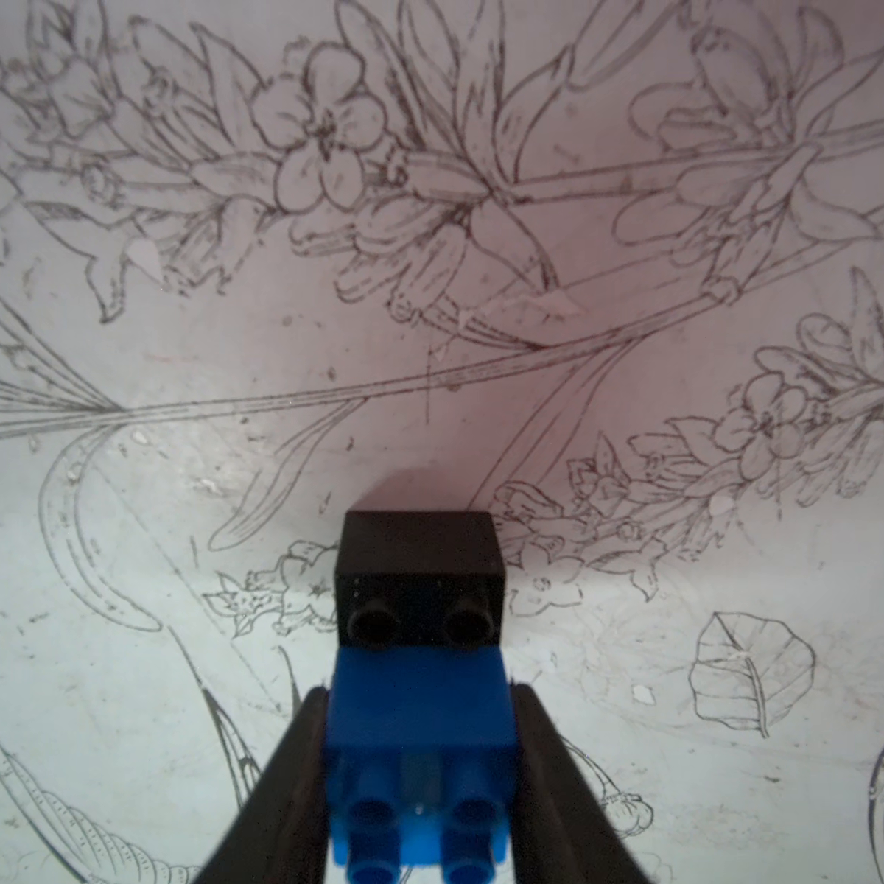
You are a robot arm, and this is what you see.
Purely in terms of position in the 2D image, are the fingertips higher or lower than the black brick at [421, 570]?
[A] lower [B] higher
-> [A] lower
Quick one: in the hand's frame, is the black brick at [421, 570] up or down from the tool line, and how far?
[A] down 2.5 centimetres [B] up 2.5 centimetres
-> [B] up 2.5 centimetres
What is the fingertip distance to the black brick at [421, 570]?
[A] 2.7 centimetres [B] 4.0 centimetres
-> [A] 2.7 centimetres
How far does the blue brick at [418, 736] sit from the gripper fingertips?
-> 1.7 centimetres
